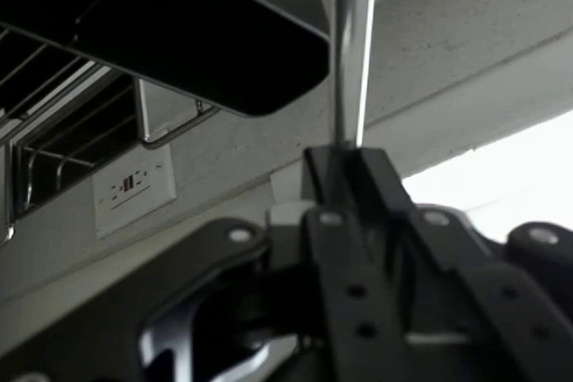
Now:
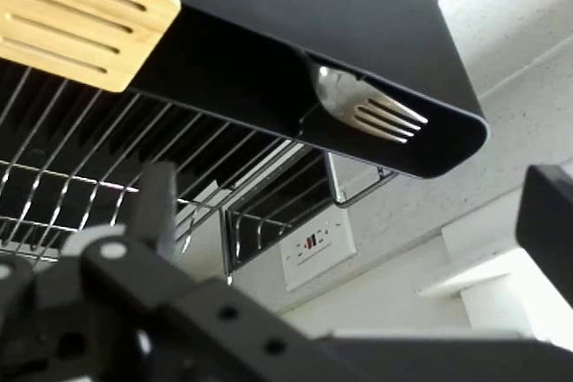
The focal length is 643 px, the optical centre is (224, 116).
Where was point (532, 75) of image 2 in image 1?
[379, 10]
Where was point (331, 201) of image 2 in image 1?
[139, 138]
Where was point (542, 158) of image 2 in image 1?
[381, 102]
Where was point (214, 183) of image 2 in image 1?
[1, 111]
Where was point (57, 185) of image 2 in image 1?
out of view
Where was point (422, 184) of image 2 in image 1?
[253, 124]
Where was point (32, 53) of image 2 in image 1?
out of view
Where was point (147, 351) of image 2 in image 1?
on the gripper
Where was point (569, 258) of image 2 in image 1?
on the gripper
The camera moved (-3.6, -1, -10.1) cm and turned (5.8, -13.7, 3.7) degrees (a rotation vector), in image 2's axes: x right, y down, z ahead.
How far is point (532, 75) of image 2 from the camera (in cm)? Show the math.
Match in image 1: (379, 10)
Lens distortion: small
With the camera's turn undone = (379, 10) rotated by (-5.8, 13.7, -3.7) degrees = (546, 54)
Shift in y = 54 − 75 = -21 px
Pixels from centre = 54 − 116 = -62 px
Depth = (focal length × move down − pixels from centre × move ahead) / shift = (643 × (-1) − (-62) × (-10.1)) / (-21) = (-643 − 626.2) / (-21) = -1269.2 / (-21) = 60.4 cm
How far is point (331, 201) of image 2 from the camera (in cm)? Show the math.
Match in image 1: (139, 138)
Lens distortion: small
With the camera's turn undone = (139, 138) rotated by (-5.8, 13.7, -3.7) degrees = (297, 204)
Shift in x = 297 − 331 = -34 px
Pixels from centre = 297 − 224 = 73 px
Depth = (focal length × move right − pixels from centre × move ahead) / shift = (643 × (-3.6) − 73 × (-10.1)) / (-34) = (-2314.8 − (-737.3)) / (-34) = -1577.5 / (-34) = 46.4 cm
